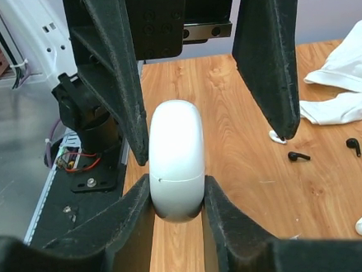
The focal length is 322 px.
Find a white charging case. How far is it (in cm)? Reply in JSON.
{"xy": [175, 151], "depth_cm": 11.1}
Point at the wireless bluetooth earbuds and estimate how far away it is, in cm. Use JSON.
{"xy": [298, 156], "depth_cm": 47.8}
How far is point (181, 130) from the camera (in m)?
0.115
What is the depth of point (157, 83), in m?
0.685
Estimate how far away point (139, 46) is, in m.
0.176
